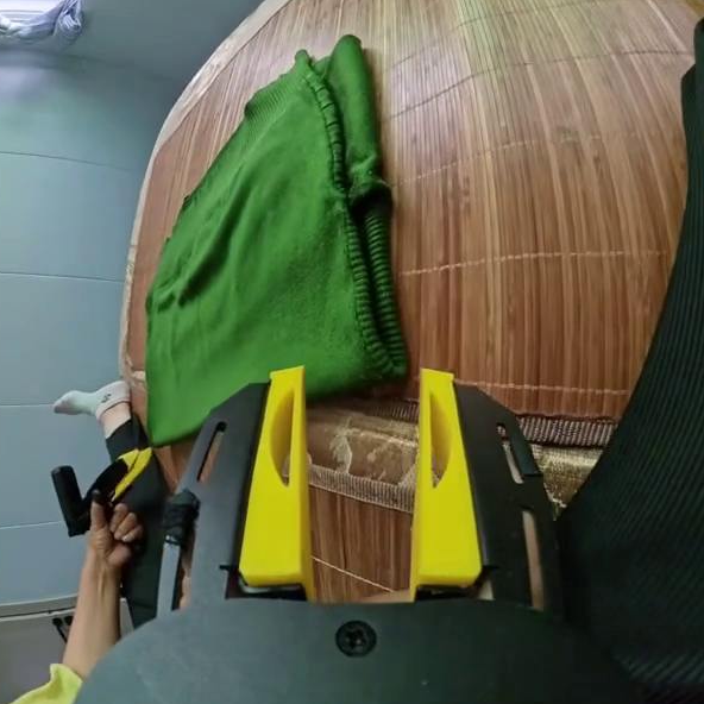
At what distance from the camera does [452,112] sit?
0.583 ft

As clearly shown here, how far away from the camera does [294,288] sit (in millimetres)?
231

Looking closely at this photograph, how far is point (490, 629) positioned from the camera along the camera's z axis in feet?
0.129

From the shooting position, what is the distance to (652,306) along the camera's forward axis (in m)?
0.107

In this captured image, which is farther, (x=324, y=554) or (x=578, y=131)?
(x=324, y=554)

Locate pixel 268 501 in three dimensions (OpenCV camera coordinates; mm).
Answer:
(-20, 34, 71)

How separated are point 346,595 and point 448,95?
34.9 cm

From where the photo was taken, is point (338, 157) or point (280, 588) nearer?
point (280, 588)

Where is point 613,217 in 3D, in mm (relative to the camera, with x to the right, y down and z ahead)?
(119, -66, 120)

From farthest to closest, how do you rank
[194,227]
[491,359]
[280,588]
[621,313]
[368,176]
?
[194,227] → [368,176] → [491,359] → [621,313] → [280,588]

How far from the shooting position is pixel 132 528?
1.293ft

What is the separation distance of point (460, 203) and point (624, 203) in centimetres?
8.6

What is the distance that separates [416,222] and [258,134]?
0.780 ft

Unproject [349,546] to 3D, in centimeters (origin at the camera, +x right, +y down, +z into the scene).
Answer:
(-0.3, 12.7, 19.6)

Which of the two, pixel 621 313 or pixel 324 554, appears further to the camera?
pixel 324 554

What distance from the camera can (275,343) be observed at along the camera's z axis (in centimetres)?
24.7

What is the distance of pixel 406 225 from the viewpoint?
194 millimetres

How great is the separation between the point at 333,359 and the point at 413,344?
4.8cm

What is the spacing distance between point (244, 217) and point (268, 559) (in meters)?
0.294

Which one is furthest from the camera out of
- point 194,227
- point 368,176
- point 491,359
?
point 194,227

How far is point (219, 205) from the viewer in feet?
1.128

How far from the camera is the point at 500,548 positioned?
2.31 inches

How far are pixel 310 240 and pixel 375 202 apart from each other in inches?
1.98
